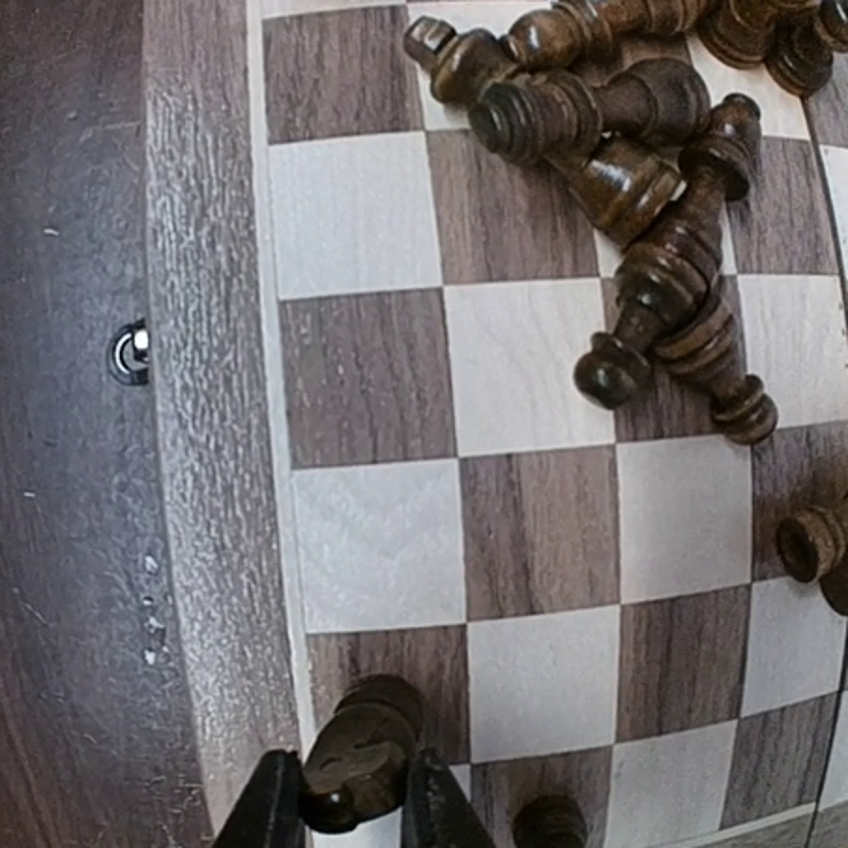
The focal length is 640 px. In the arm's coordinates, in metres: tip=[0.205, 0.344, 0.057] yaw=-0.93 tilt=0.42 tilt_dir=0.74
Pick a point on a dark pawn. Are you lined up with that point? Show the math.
Dark pawn: at (805, 60)
Spot straight below the gripper: (353, 775)
Offset right in the image: about 0.097 m
Offset up in the image: about 0.130 m
Image right, in the arm's axes = (cos(yaw), sin(yaw)) = (cos(-0.93), sin(-0.93)) = (0.598, -0.802)
Image up, in the arm's axes = (-sin(yaw), cos(yaw)) = (0.802, 0.598)
Move = offset right * image right + offset up * image up = 0.097 * (0.598, -0.802) + 0.130 * (0.802, 0.598) = (0.162, 0.000) m
Target = tip + move = (0.205, 0.344) + (0.162, 0.000) = (0.367, 0.344) m
Length of the move = sqrt(0.162^2 + 0.000^2) = 0.162 m
Lined up (within 0.02 m)? 0.162 >= 0.02, so no
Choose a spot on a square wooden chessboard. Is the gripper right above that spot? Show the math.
Square wooden chessboard: at (506, 543)
Spot straight below the gripper: (353, 775)
Offset right in the image: about 0.027 m
Offset up in the image: about 0.035 m
Image right, in the arm's axes = (cos(yaw), sin(yaw)) = (cos(-0.93), sin(-0.93)) = (0.598, -0.802)
Image up, in the arm's axes = (-sin(yaw), cos(yaw)) = (0.802, 0.598)
Move = offset right * image right + offset up * image up = 0.027 * (0.598, -0.802) + 0.035 * (0.802, 0.598) = (0.044, -0.001) m
Target = tip + move = (0.205, 0.344) + (0.044, -0.001) = (0.249, 0.343) m
Length of the move = sqrt(0.044^2 + (-0.001)^2) = 0.044 m
Lined up (within 0.02 m)? 0.044 >= 0.02, so no
